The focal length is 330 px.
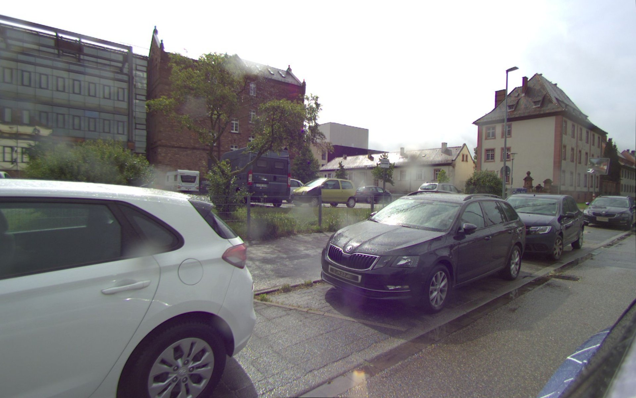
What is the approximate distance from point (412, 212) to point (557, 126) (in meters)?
48.4

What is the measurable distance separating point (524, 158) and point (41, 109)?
196ft

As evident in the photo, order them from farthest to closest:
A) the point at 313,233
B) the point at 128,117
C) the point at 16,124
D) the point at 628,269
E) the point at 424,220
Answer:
the point at 128,117
the point at 16,124
the point at 313,233
the point at 628,269
the point at 424,220

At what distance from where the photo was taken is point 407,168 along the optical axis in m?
61.8

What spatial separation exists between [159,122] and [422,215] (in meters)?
42.5

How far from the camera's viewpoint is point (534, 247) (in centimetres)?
756

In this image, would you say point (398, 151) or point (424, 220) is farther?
point (398, 151)

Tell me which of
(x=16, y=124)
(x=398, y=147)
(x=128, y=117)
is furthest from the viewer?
(x=398, y=147)

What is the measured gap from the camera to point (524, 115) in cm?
4583

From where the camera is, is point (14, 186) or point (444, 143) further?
point (444, 143)

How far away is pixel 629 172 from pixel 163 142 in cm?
9272

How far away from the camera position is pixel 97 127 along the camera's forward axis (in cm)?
3764

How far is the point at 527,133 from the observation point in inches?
1806

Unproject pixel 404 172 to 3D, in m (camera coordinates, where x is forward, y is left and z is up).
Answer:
(62.47, -17.35, 4.19)

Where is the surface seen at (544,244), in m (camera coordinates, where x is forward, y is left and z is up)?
(7.49, -5.26, -1.09)

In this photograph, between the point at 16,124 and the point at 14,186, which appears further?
the point at 16,124

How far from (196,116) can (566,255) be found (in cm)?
1009

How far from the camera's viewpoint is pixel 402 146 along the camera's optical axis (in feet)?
215

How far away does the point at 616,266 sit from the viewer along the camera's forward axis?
7113 millimetres

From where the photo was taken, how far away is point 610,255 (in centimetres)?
830

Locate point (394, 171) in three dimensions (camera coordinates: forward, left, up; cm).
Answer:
(6429, -1574, 448)

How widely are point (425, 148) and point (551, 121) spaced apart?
70.8 feet

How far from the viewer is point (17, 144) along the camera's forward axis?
33.6 metres
